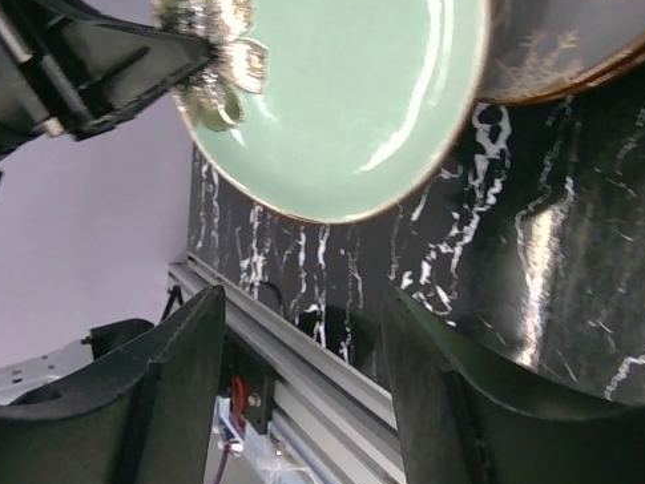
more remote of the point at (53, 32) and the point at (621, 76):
point at (53, 32)
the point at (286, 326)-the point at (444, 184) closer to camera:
point at (444, 184)
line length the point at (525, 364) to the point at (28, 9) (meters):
0.326
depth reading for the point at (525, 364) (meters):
0.259
